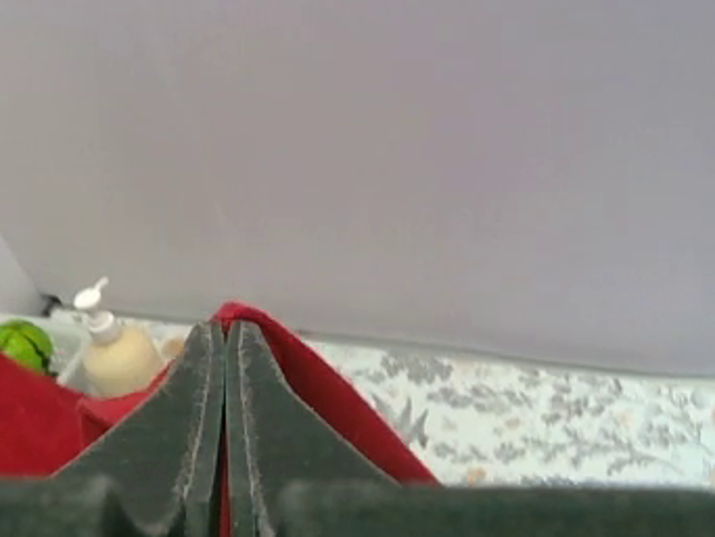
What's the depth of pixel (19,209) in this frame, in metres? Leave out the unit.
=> 1.064
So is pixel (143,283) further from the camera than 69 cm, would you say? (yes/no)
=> yes
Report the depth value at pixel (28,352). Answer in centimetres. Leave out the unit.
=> 88.3
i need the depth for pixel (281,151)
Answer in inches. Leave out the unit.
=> 33.2
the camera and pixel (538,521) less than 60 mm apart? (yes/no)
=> yes
